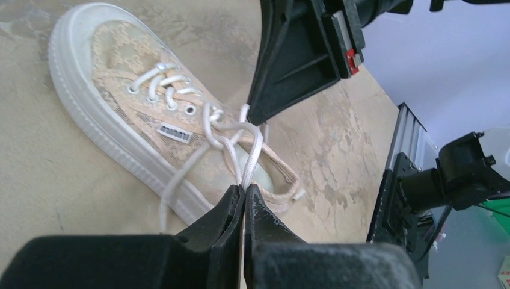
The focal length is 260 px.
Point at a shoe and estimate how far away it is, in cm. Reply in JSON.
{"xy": [141, 105], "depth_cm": 19.3}
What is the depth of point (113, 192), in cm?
20.4
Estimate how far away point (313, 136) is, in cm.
38.7
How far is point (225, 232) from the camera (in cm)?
8.0
